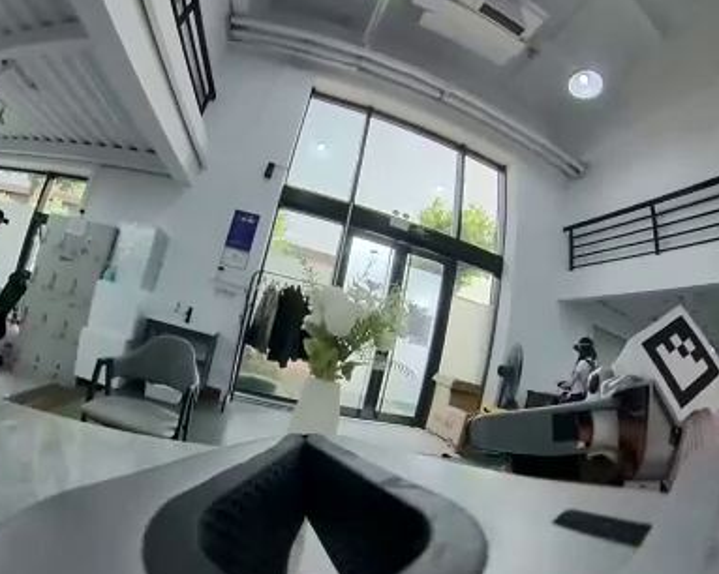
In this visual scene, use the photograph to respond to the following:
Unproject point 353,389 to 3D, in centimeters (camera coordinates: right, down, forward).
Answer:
(-4.6, 128.8, 347.5)

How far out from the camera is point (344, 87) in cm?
368.1

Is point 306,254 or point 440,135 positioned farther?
point 440,135

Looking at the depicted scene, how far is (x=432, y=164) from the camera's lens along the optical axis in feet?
14.07

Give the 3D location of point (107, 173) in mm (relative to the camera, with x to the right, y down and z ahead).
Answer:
(-2936, -1441, 2478)

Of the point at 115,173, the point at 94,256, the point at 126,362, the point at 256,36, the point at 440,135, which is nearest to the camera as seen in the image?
the point at 126,362

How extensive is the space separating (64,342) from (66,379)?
15.05 inches

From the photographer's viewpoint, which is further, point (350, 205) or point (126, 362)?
point (350, 205)

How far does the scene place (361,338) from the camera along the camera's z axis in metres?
0.38

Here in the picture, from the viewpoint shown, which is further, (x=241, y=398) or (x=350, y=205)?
(x=350, y=205)

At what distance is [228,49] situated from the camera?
3134 millimetres

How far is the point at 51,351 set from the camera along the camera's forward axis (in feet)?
5.73

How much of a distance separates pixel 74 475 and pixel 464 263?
4466 mm

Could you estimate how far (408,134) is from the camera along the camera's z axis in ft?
13.86

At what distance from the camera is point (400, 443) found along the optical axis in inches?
117.45

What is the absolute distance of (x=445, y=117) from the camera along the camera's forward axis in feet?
13.40

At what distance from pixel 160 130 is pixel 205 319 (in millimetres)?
1912

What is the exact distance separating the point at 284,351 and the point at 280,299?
54.5cm

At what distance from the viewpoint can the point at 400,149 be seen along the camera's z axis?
4.12 m

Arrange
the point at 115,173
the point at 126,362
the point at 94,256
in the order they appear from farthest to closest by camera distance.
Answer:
the point at 115,173 > the point at 94,256 > the point at 126,362

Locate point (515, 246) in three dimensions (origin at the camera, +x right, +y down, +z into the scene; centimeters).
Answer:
(238.7, -61.8, 423.2)

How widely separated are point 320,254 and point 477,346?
2.66 meters

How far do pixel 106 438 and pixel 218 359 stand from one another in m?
2.65
